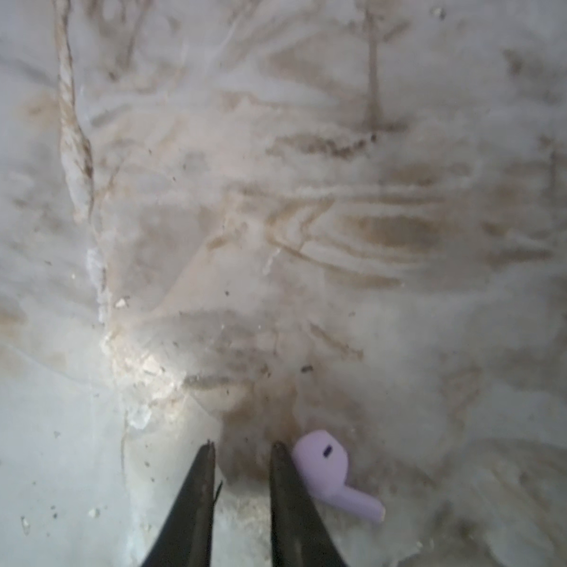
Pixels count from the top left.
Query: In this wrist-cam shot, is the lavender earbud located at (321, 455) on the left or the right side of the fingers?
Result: Pretty sure it's right.
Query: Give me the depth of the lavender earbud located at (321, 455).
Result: It's roughly 97 millimeters from the lens.
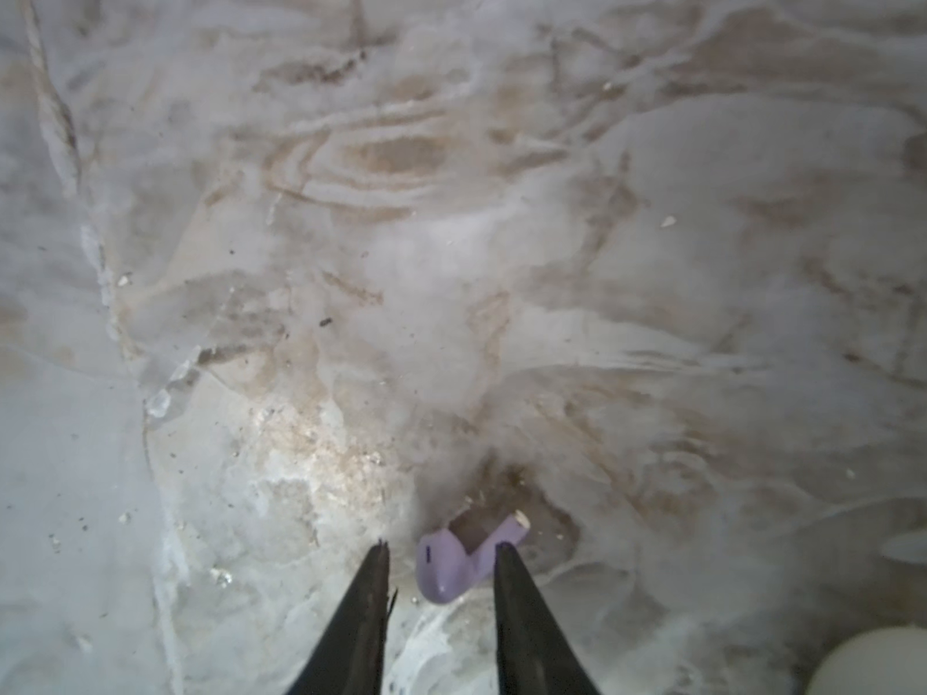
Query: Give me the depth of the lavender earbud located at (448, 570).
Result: It's roughly 99 millimeters from the lens.
